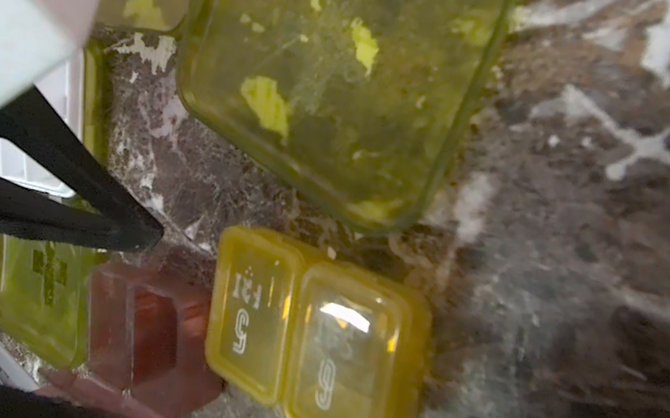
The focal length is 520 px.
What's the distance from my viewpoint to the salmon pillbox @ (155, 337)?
181 mm.
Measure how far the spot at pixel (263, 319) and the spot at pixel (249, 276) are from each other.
11 mm.
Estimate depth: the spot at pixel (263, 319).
138 mm.
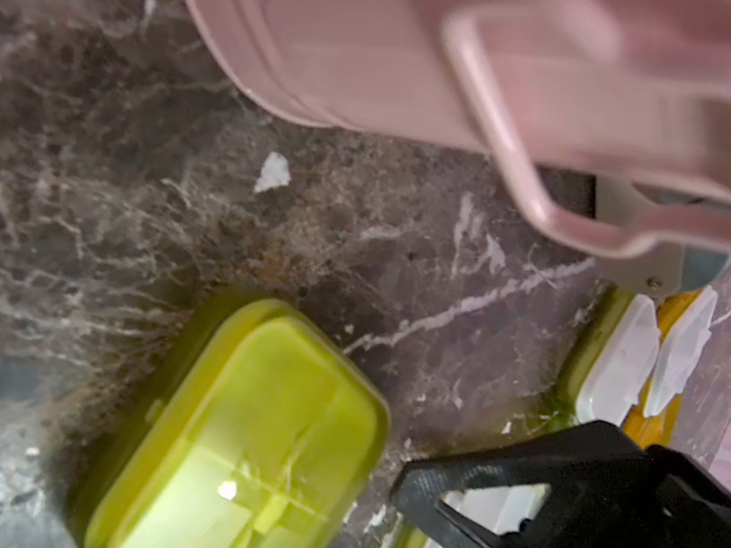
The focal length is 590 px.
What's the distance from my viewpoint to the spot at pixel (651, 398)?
396 mm.
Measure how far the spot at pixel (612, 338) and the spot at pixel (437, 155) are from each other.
172 mm.
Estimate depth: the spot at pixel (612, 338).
311 mm.
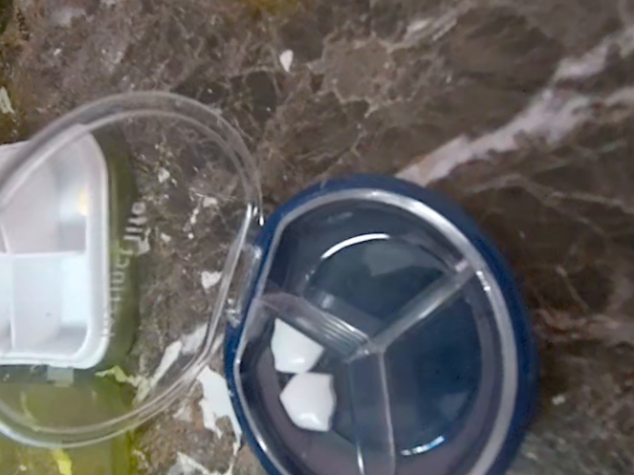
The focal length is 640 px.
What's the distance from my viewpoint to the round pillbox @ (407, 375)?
144 mm.
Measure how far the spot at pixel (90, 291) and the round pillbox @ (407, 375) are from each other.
97 mm.
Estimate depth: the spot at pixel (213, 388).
183 mm.
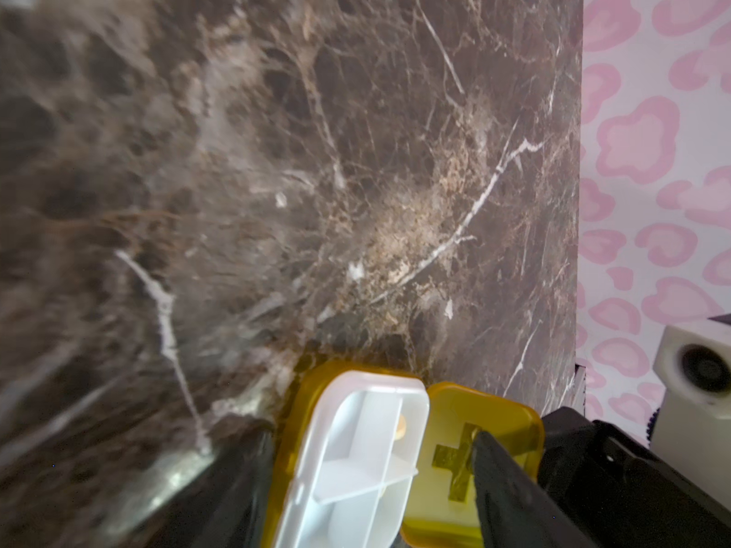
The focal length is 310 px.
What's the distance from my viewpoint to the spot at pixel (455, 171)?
161 mm.
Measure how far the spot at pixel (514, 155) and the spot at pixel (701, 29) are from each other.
279 mm.
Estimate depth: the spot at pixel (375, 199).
122 mm.
